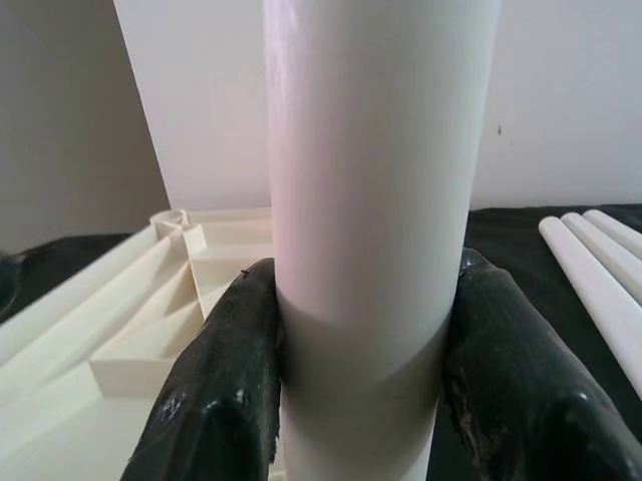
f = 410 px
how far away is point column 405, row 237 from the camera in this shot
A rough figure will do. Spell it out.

Sixty-one millimetres

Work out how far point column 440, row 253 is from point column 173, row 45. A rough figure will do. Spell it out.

Six hundred thirty-four millimetres

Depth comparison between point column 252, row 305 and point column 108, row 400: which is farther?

Point column 108, row 400

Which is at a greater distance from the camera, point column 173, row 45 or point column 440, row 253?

Point column 173, row 45

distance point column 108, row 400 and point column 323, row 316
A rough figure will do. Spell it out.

Two hundred sixty-eight millimetres

